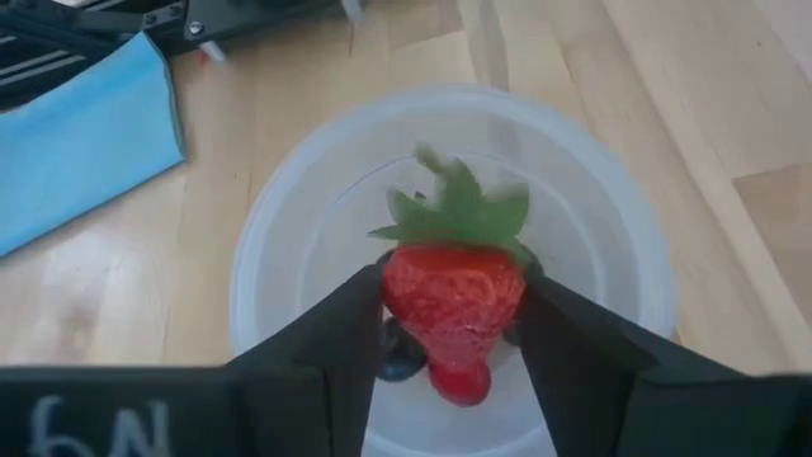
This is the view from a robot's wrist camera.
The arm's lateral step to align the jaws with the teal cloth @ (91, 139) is 23.9 cm left.
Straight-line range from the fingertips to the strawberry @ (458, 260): 1.7 cm.
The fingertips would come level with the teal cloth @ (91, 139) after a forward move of 20.4 cm.
